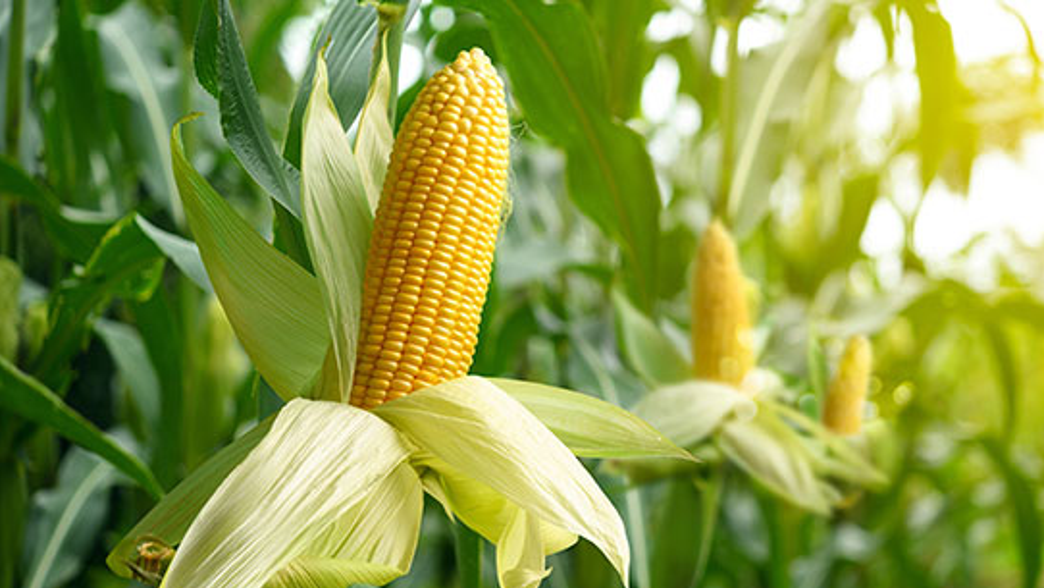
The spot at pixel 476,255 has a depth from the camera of 19.2 in.
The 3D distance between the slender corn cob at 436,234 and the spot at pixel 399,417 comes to 3.2 in.
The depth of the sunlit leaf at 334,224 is 18.0 in.
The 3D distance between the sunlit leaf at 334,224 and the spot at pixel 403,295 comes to 1.7 in.
